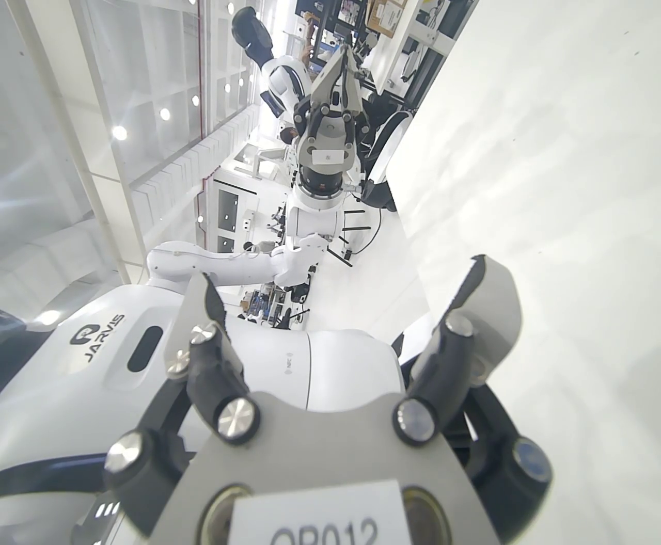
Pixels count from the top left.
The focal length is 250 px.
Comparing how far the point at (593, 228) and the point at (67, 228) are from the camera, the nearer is the point at (593, 228).
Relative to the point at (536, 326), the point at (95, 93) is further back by 3.0 metres.
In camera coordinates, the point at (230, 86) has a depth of 5.6 metres.
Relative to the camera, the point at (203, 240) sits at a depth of 6.3 metres.
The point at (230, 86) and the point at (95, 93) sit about 3.2 metres from each other.
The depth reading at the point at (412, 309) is 1.5 metres.
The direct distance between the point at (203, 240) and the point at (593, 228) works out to 7.2 metres.
